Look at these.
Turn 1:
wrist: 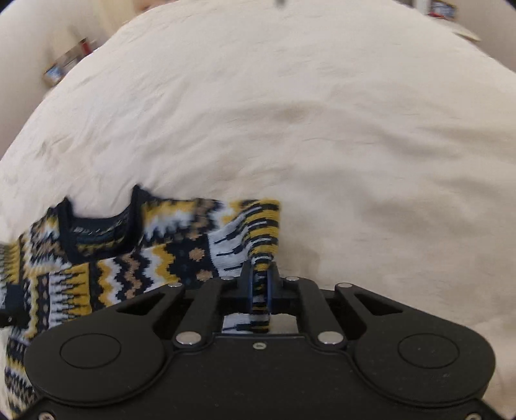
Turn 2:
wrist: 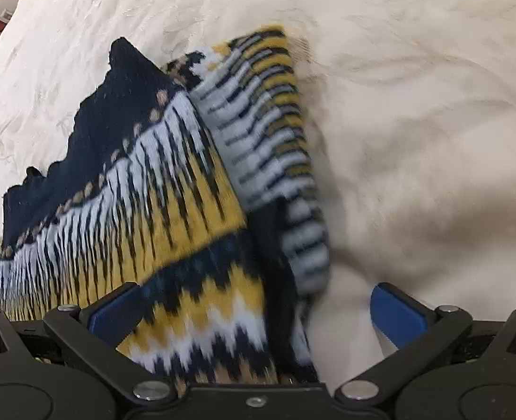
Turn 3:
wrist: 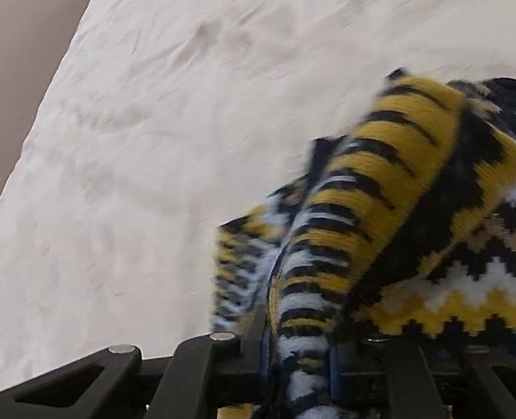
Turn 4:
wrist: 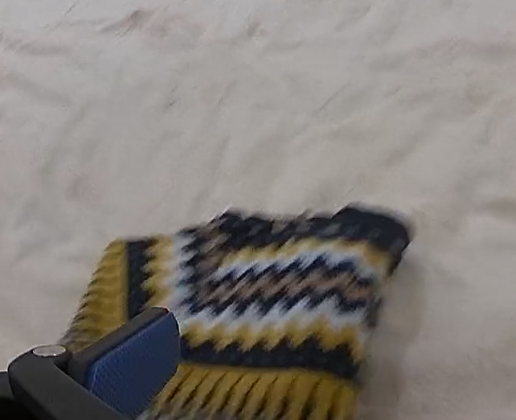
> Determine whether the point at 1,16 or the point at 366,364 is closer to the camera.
the point at 366,364
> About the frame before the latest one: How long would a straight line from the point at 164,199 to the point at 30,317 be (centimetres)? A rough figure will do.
23 cm
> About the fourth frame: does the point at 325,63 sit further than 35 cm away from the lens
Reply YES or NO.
YES
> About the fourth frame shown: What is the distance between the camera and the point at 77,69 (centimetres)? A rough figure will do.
73 cm
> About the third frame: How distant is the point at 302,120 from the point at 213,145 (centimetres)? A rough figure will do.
9 cm
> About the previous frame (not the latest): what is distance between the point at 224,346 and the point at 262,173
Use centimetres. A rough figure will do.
26 cm
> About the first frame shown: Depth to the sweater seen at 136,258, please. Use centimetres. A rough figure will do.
21 cm
